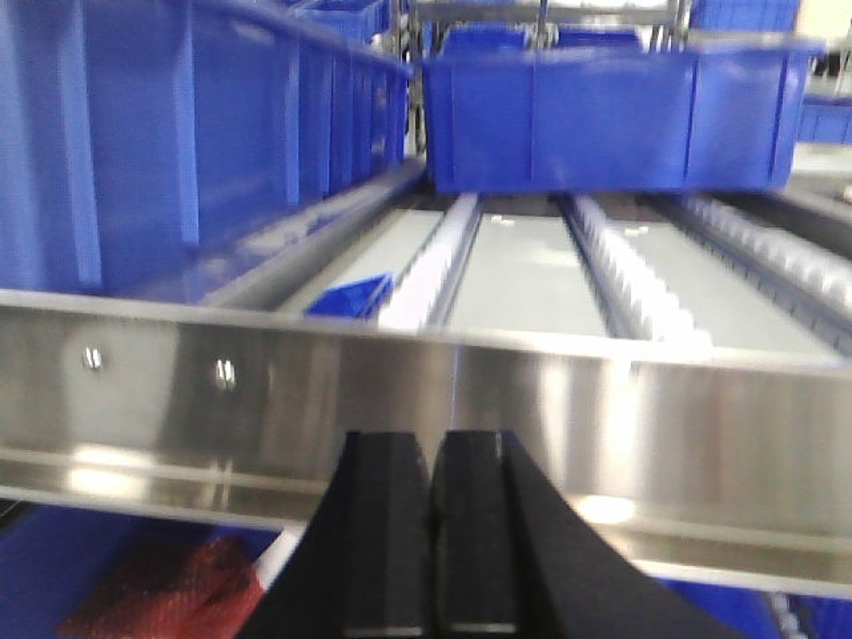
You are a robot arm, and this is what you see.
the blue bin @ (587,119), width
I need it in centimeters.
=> 15.9 centimeters
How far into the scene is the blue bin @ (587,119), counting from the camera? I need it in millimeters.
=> 781 millimeters
